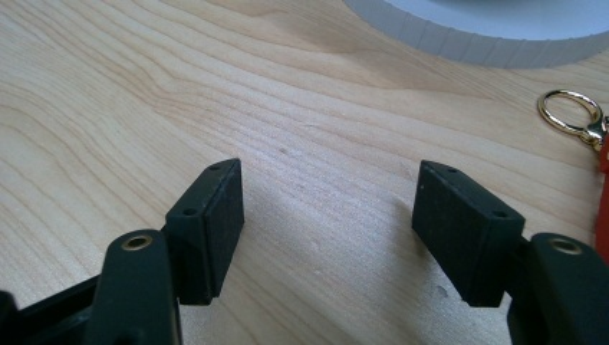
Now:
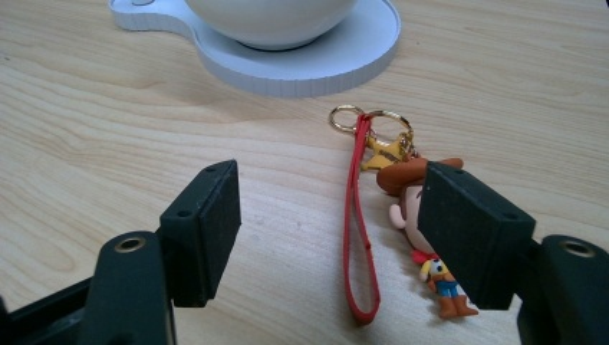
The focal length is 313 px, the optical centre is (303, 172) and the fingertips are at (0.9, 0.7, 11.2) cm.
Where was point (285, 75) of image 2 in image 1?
[479, 28]
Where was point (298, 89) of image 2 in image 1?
[492, 53]
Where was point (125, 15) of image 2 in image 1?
out of view
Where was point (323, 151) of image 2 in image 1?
[537, 161]
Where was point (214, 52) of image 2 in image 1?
out of view
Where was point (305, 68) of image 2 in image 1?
[509, 21]
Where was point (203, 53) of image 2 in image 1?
out of view
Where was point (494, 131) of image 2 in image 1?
out of view
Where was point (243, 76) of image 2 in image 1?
[412, 20]
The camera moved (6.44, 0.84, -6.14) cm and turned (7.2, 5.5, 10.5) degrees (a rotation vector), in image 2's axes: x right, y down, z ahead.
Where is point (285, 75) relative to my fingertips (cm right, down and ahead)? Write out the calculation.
Same point in image 1: (479, 28)
Lens distortion: small
Corrected for the turn = (479, 28) rotated by (-7.2, -5.5, -10.5) degrees = (411, 54)
Shift in x = 411 - 285 = 126 px
Pixels from centre = 411 - 303 = 108 px
Depth = (focal length × move right - pixels from centre × move ahead) / shift = (313 × 6.44 - 108 × (-6.14)) / 126 = (2015.72 - (-663.12)) / 126 = 2678.84 / 126 = 21.3 cm
Right of the camera = (x - centre x) × depth / focal length = (285 - 303) × 21.3 / 313 = -1.2 cm
Down from the camera = (y - centre y) × depth / focal length = (75 - 172) × 21.3 / 313 = -6.6 cm
From the fingertips = (right, down, depth) - fingertips = (-1.2, -6.6, 21.3) - (0.9, 0.7, 11.2) = (-2.1, -7.3, 10.1) cm
Between the fingers? no
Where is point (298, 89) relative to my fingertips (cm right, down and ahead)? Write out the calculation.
Same point in image 1: (492, 53)
Lens distortion: small
Corrected for the turn = (492, 53) rotated by (-7.2, -5.5, -10.5) degrees = (428, 74)
Shift in x = 428 - 298 = 130 px
Pixels from centre = 428 - 303 = 125 px
Depth = (focal length × move right - pixels from centre × move ahead) / shift = (313 × 6.44 - 125 × (-6.14)) / 130 = (2015.72 - (-767.5)) / 130 = 2783.22 / 130 = 21.4 cm
Right of the camera = (x - centre x) × depth / focal length = (298 - 303) × 21.4 / 313 = -0.3 cm
Down from the camera = (y - centre y) × depth / focal length = (89 - 172) × 21.4 / 313 = -5.7 cm
From the fingertips = (right, down, depth) - fingertips = (-0.3, -5.7, 21.4) - (0.9, 0.7, 11.2) = (-1.2, -6.4, 10.2) cm
Between the fingers? no
